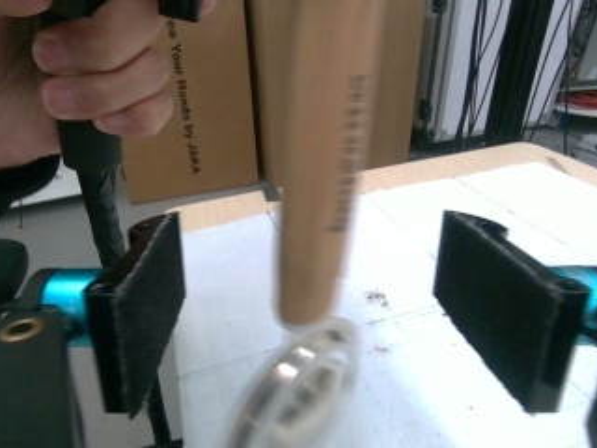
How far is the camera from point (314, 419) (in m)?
0.252

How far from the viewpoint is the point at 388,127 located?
204.6 centimetres

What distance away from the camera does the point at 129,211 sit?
1.777 m

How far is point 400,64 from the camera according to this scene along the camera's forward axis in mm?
1904

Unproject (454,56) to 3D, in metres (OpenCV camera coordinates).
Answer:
(0.744, -0.804, 2.000)

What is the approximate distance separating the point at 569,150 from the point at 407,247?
239.5 centimetres

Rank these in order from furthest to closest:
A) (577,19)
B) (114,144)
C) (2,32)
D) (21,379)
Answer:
(577,19) → (114,144) → (2,32) → (21,379)

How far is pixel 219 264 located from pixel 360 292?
0.141 m

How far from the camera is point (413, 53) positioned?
1904 mm

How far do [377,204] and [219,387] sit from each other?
294mm

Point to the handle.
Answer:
(325, 157)

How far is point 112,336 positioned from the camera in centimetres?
6.6

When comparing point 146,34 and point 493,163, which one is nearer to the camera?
point 146,34

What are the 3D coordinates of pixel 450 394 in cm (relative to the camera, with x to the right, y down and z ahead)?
(9.7, 11.0, 26.8)

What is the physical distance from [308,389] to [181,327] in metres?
0.121

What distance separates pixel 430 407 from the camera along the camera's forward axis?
0.261 meters

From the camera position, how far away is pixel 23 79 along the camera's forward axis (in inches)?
6.38

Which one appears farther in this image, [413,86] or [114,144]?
[413,86]
